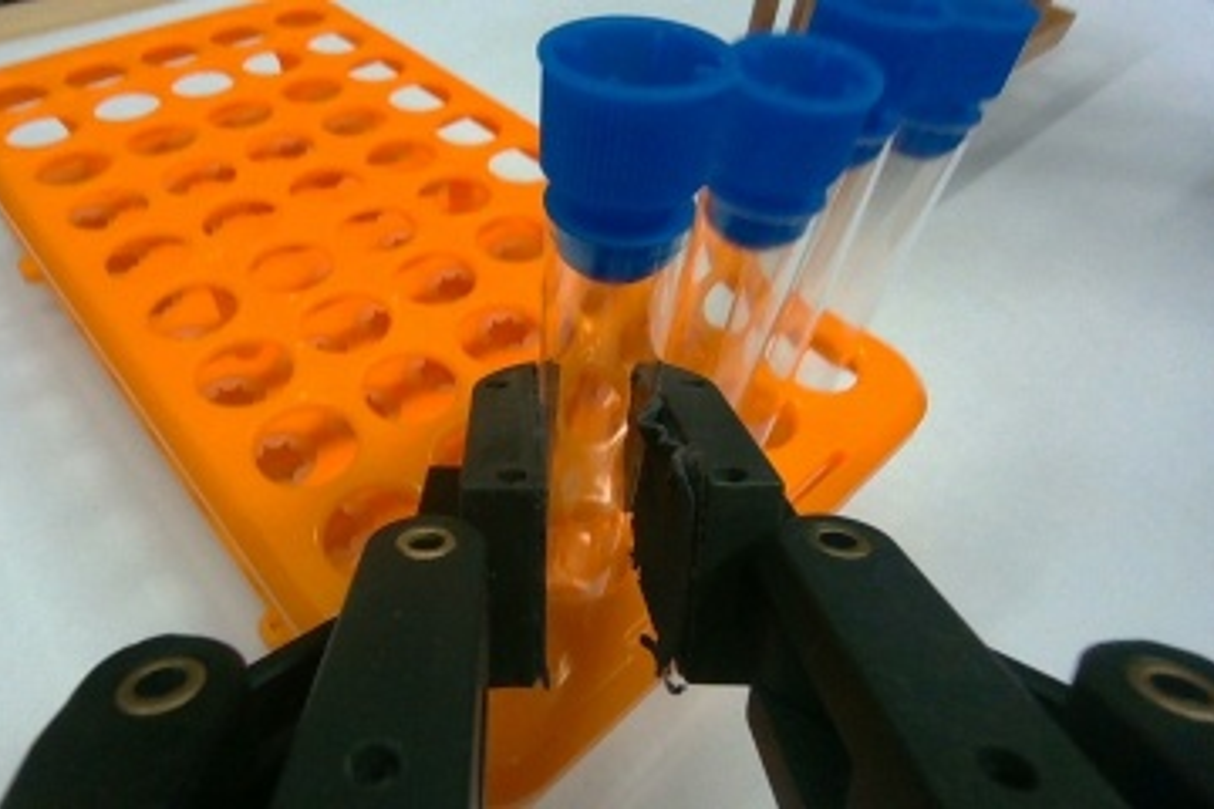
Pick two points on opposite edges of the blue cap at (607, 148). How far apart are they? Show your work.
True size ≈ 1.4 cm
Edges: (541, 148), (713, 148)
Apparent size = 713 - 541 = 172 px
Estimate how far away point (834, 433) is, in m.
0.136
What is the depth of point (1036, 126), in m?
0.317
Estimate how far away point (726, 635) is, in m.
0.081
